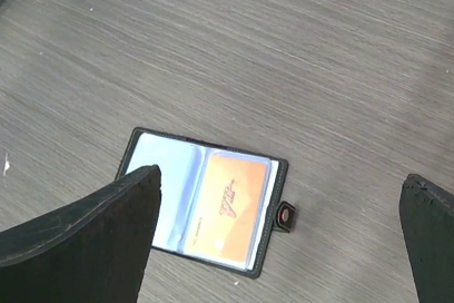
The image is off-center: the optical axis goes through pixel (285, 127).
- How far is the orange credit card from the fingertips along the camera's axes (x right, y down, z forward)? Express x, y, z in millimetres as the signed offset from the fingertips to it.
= (-45, 51, 226)
